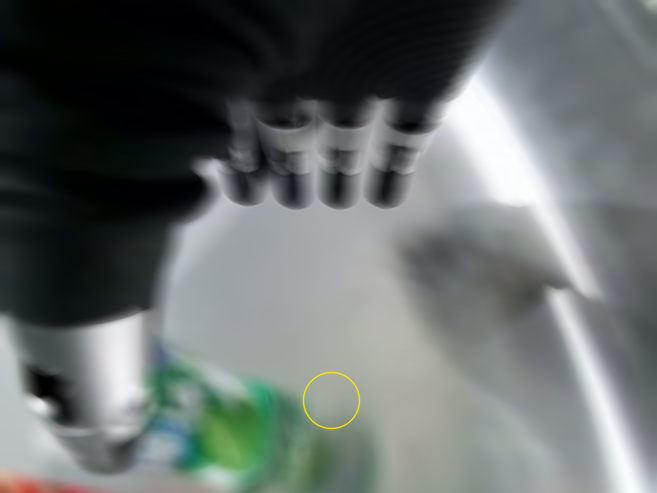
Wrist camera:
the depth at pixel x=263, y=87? 7.8 centimetres
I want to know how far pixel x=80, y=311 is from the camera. 7.0 centimetres
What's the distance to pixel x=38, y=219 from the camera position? 5.7 centimetres
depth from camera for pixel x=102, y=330 7.5 centimetres
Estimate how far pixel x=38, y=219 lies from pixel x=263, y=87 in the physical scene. 5.4 centimetres
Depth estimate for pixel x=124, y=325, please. 7.8 centimetres
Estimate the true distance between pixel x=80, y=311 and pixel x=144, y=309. 1.3 centimetres
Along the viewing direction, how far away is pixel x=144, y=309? 8.1 centimetres
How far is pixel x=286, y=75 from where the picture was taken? 7.4 centimetres
